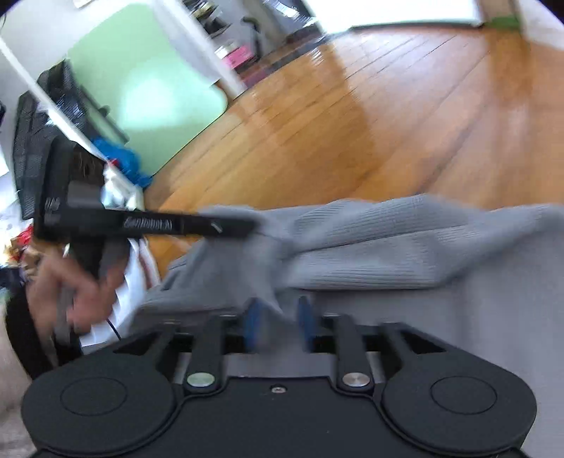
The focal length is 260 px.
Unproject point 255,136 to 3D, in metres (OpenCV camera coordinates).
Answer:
(-0.039, -0.216, 0.497)

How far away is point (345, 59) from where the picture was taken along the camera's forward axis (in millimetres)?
617

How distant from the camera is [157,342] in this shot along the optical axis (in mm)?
72

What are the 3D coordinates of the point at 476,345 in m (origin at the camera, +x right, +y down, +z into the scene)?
(0.122, 0.061, 0.114)

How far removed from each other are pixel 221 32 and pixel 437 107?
193.2cm

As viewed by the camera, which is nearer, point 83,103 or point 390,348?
point 390,348

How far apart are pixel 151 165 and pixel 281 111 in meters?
0.512

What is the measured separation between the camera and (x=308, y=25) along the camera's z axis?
1.588 m

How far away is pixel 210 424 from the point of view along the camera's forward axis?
0.042 meters

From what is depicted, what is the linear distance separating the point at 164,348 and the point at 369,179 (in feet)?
0.813

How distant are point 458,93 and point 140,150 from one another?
0.877m

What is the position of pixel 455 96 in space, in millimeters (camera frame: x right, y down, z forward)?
(265, -217, 269)

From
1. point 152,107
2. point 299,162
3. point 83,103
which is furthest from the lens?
point 152,107

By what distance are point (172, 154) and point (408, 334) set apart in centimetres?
90.0

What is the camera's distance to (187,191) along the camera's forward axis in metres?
0.493

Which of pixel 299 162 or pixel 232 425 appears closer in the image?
pixel 232 425

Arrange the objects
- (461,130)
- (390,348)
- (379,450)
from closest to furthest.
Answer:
(379,450) < (390,348) < (461,130)

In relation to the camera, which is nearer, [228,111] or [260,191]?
[260,191]

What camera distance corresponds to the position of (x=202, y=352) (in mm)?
68

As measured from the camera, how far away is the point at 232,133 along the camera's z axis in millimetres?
592

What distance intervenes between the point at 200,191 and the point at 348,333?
425 millimetres

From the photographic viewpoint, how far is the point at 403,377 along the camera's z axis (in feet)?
0.173

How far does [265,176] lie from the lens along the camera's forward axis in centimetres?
36.6
